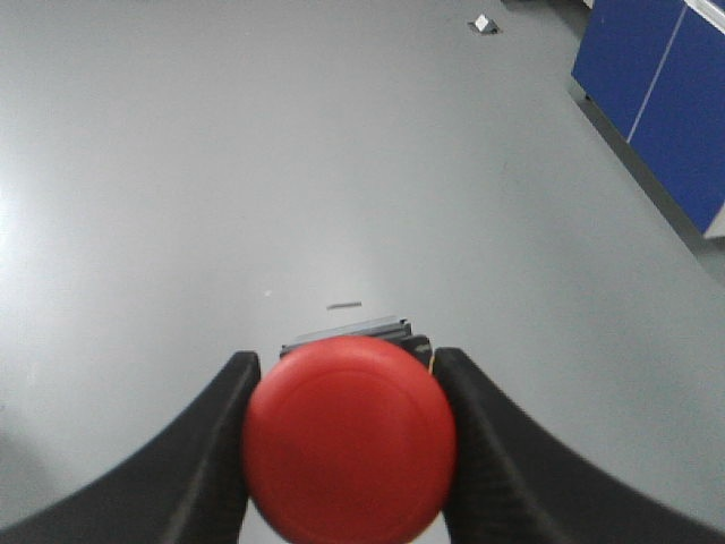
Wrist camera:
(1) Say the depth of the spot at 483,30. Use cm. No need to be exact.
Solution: 231 centimeters.
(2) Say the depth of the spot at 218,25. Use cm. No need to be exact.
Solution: 239 centimeters.
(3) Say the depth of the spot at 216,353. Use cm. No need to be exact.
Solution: 133 centimeters.
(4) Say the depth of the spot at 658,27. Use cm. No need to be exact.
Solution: 149 centimeters.
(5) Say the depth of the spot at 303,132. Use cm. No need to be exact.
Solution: 189 centimeters.
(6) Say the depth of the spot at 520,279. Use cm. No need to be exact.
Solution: 146 centimeters.
